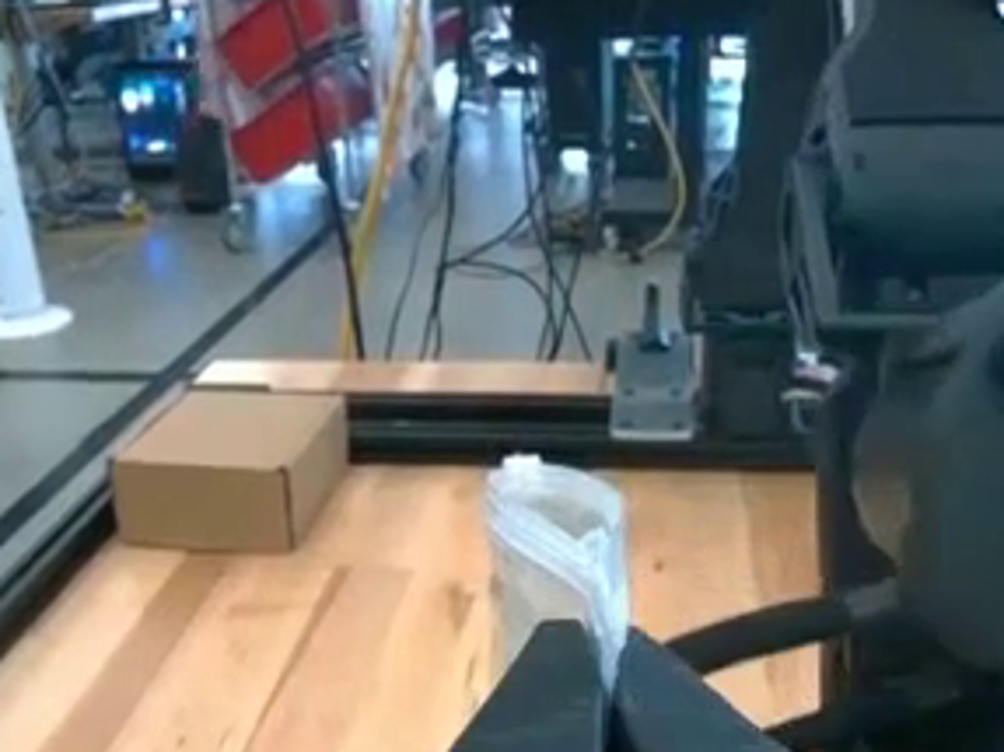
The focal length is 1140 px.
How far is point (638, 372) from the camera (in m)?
0.768
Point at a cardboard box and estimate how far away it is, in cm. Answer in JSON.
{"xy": [225, 473], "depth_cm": 60.9}
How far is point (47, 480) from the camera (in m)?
2.427
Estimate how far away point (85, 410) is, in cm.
276.8
